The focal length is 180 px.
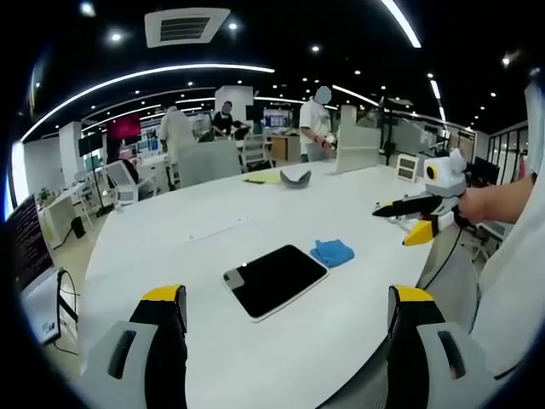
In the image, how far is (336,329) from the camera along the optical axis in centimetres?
29.7

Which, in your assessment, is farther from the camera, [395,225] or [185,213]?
[185,213]

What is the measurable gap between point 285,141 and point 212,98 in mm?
3502

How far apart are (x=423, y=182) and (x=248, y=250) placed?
5.143ft

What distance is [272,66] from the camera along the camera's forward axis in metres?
3.610

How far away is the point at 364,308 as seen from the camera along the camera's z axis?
334 millimetres

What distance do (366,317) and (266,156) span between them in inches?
130.83

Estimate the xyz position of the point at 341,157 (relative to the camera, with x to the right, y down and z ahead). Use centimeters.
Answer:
(42.7, -37.9, 123.1)

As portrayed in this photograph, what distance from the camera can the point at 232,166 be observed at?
126.7 centimetres

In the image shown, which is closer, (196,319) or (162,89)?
(196,319)

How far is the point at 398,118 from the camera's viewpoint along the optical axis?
462.9 cm

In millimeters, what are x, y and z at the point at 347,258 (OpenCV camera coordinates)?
(185, 142, 482)

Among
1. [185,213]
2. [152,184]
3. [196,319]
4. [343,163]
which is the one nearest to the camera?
[196,319]

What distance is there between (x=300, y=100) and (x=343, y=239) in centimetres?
639.9

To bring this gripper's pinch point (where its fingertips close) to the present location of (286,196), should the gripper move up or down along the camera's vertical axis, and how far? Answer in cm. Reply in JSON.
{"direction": "up", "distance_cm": 11.4}

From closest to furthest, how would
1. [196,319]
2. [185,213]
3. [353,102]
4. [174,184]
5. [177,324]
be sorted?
[177,324], [196,319], [185,213], [174,184], [353,102]

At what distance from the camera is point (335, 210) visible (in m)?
0.763

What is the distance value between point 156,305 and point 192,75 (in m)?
5.627

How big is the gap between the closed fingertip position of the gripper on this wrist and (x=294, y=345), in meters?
0.254

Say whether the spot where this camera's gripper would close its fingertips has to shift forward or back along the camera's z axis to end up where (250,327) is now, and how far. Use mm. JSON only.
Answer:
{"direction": "forward", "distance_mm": 180}

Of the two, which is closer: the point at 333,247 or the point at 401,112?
the point at 333,247

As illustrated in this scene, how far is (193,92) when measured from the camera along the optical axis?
470.3 centimetres

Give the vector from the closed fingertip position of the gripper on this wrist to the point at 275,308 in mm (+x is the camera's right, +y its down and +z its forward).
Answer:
(-14, 163, 220)

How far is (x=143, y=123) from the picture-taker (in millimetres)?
4359

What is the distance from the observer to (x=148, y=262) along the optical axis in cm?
43.6

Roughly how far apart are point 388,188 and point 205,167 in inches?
48.91

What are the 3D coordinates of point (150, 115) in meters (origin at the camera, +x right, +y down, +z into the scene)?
(-4.682, -3.294, 4.400)
